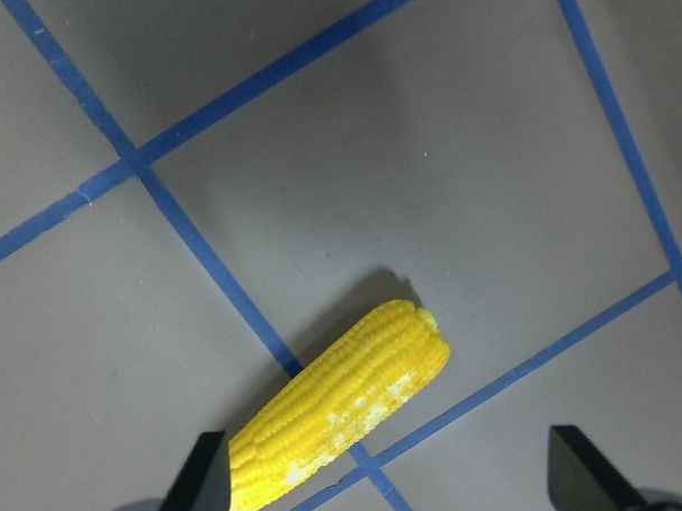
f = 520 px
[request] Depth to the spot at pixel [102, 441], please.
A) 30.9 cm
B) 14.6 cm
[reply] A
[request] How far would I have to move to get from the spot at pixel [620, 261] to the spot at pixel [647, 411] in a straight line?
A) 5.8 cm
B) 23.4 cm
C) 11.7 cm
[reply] C
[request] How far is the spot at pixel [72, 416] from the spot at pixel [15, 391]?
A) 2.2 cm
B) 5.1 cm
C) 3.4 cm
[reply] C
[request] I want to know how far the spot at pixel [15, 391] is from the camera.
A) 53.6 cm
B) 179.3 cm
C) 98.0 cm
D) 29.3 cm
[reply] D
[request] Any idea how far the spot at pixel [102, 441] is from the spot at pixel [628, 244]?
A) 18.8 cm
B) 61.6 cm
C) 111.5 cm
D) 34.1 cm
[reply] D
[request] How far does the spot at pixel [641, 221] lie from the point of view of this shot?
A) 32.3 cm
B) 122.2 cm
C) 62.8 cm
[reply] A
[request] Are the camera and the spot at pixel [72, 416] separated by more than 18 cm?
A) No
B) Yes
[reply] B
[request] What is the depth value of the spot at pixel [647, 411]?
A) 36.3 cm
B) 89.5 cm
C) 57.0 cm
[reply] A
